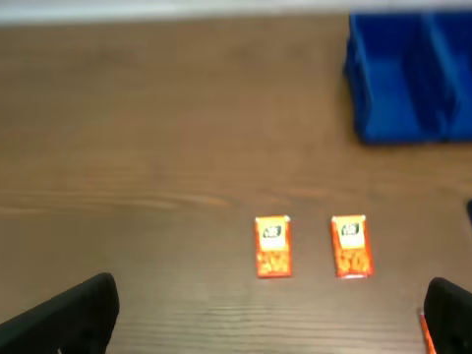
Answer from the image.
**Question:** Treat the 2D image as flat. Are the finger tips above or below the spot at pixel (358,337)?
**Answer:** above

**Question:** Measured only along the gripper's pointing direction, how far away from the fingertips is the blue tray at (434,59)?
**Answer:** about 34.2 cm

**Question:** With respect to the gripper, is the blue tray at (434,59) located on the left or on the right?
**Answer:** right

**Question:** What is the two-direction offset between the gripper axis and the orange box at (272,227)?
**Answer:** left: 0.5 cm / down: 13.0 cm

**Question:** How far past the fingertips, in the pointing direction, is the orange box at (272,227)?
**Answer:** about 21.7 cm

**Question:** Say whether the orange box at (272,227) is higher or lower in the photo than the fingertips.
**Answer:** higher

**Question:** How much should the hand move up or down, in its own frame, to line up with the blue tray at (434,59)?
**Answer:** up: 3.2 cm

